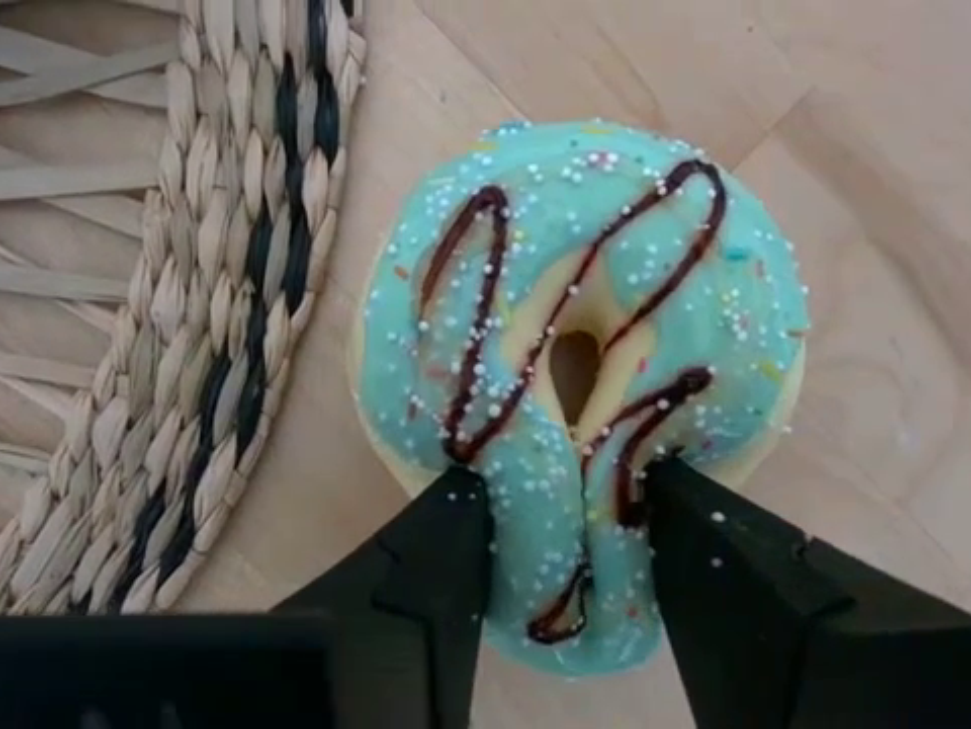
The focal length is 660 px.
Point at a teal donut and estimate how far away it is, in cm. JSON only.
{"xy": [591, 203], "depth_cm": 9.2}
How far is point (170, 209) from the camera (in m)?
0.111
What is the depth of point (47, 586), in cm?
10.3
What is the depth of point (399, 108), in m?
0.116
